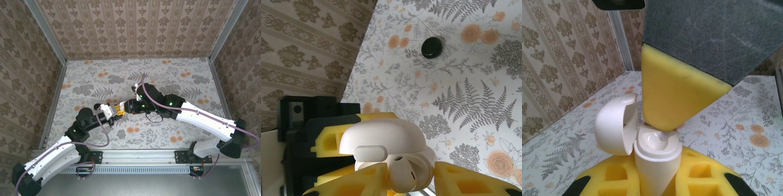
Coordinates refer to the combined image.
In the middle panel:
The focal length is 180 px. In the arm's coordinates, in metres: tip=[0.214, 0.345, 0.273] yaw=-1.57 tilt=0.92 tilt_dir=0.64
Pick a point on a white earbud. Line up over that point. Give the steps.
White earbud: at (402, 173)
Going straight down, the gripper lands at: (411, 170)
Gap right in the image ≈ 0.005 m, ignoring height (the point only appears left of the landing spot because of the viewpoint)
Gap up in the image ≈ 0.000 m
Image right, in the arm's axes = (cos(yaw), sin(yaw)) = (cos(-1.57), sin(-1.57)) = (0.001, -1.000)
Image up, in the arm's axes = (-sin(yaw), cos(yaw)) = (1.000, 0.001)
Move = gap right × image right + gap up × image up = 0.005 × (0.001, -1.000) + 0.000 × (1.000, 0.001) = (0.000, -0.005) m
Target = tip + move = (0.214, 0.345) + (0.000, -0.005) = (0.214, 0.340) m
Distance to move = √(0.000² + (-0.005)²) = 0.005 m
Lined up already (within 0.02 m)? 0.005 < 0.02, so yes
